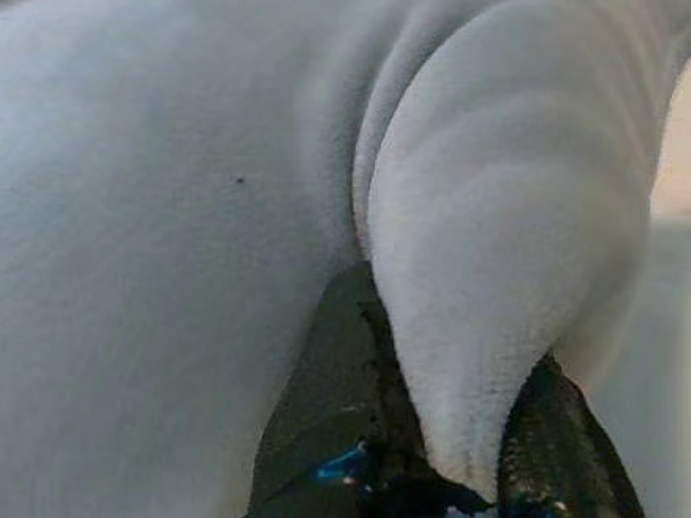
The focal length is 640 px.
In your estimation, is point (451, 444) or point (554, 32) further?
point (554, 32)

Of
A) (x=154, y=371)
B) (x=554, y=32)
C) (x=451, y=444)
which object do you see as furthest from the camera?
(x=554, y=32)

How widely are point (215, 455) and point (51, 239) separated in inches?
1.47

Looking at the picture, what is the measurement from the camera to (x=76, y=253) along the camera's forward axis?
0.089 m

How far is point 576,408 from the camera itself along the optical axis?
65 millimetres

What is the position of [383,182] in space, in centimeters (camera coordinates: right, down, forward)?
(0.5, -1.1, 9.2)

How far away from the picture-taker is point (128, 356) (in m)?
0.084

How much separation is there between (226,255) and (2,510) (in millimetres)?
41

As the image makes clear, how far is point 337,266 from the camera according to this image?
0.317 ft

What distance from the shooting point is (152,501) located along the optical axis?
77mm

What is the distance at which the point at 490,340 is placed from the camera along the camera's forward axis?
0.220ft

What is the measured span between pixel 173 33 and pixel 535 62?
65mm

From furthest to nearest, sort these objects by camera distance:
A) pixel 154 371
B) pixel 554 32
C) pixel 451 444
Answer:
1. pixel 554 32
2. pixel 154 371
3. pixel 451 444

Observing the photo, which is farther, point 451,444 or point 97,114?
point 97,114

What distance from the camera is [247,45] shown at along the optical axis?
121 mm

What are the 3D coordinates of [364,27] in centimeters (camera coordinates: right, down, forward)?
(0.4, -4.4, 12.4)

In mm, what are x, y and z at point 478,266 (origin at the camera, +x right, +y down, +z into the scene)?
(15, 1, 72)

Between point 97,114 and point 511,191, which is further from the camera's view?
point 97,114

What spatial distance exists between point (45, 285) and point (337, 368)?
4.3 centimetres

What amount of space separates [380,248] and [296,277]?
0.73 inches

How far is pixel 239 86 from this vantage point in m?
0.114

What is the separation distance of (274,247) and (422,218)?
0.027 m

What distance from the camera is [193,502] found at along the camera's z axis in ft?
0.253
